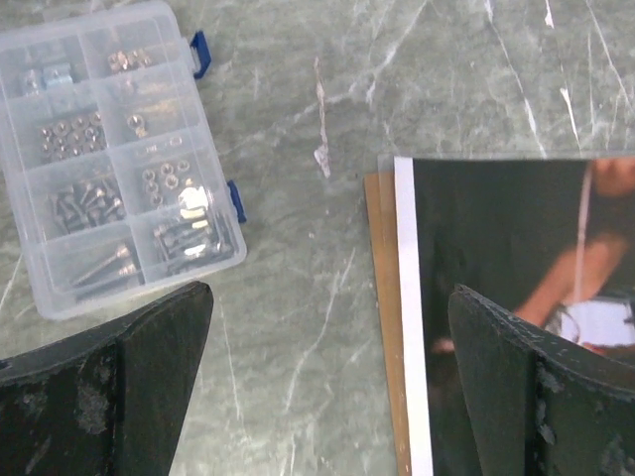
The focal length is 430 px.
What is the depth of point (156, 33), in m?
0.307
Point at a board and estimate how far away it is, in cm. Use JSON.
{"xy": [385, 279], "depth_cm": 33.6}
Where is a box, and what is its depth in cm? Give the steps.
Position in the image: (108, 153)
Endpoints: (6, 182), (209, 132)
Size in pixels = √((209 - 6)² + (182 - 132)²) = 209 px
Physical size ≈ 13.4 cm
Distance from the camera = focal length × physical size / size in pixels = 430 × 13.4 / 209 = 27.6 cm
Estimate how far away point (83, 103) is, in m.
0.291
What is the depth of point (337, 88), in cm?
36.0
